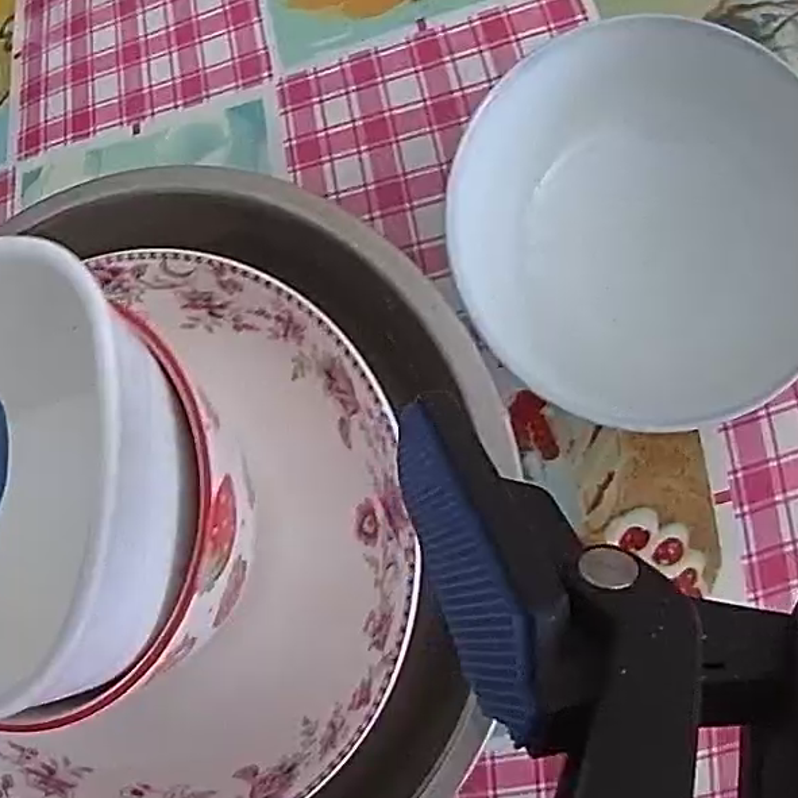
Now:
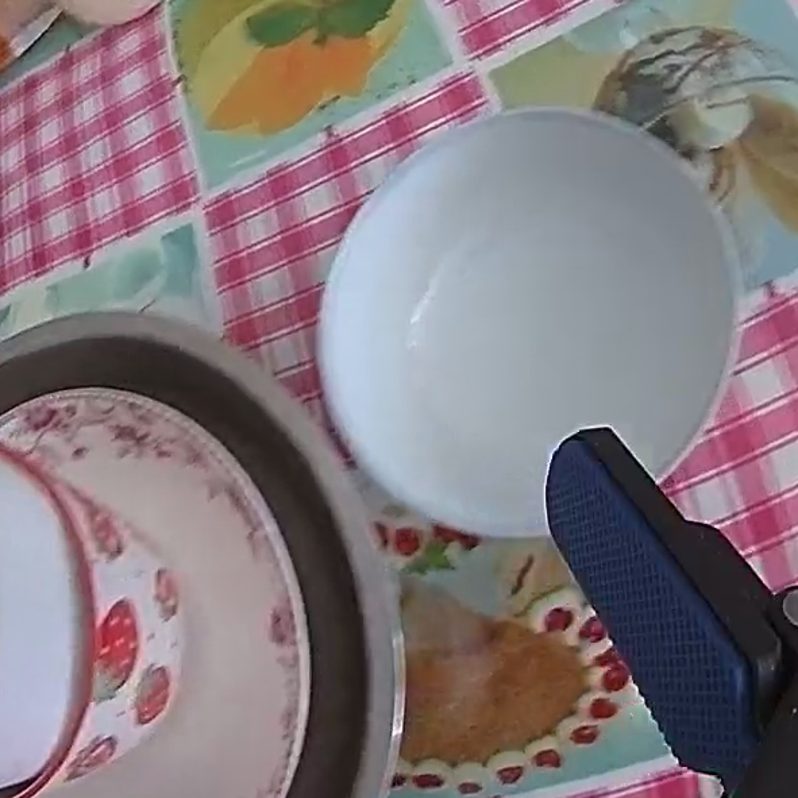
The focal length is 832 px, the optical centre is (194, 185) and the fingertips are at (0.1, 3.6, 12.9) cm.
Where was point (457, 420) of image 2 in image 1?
[571, 310]
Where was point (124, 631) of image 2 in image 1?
[228, 512]
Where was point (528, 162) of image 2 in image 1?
[666, 66]
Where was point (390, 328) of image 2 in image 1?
[512, 213]
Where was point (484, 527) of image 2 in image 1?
[616, 418]
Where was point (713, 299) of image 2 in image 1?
out of view
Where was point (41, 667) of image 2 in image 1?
[146, 554]
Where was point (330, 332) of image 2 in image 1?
[454, 211]
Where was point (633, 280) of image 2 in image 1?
[748, 199]
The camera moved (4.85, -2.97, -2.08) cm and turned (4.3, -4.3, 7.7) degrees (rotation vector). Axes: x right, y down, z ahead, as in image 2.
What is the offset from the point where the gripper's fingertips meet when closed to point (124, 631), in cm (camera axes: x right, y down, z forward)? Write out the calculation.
Match in image 1: (228, 512)
Lens distortion: significant, but it mostly cancels in the depth
Corrected for the turn = (228, 512) rotated by (-4.3, 4.3, -7.7) degrees = (343, 577)
Shift in x = 343 − 124 = 219 px
Pixels from centre = 343 − 194 = 149 px
Depth = (focal length × move right − pixels from centre × move ahead) / shift = (832 × 4.85 − 149 × (-2.08)) / 219 = (4035.2 − (-309.92)) / 219 = 4345.12 / 219 = 19.8 cm
Right of the camera ≈ -1.9 cm
Down from the camera ≈ 11.8 cm
From the fingertips = (right, down, depth) − fingertips = (-1.9, 11.8, 19.8) − (0.1, 3.6, 12.9) = (-2.0, 8.2, 6.9) cm
If I closed now, would that point be between the fingertips? no
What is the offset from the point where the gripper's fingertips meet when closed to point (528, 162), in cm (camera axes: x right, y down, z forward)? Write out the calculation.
Match in image 1: (666, 66)
Lens distortion: too large to triangulate
Depth by eye ≈ 22.3 cm
Right of the camera ≈ 9.5 cm
Down from the camera ≈ -0.7 cm
From the fingertips = (right, down, depth) − fingertips = (9.5, -0.7, 22.3) − (0.1, 3.6, 12.9) = (9.4, -4.3, 9.4) cm
If I closed now, would that point be between the fingertips? no
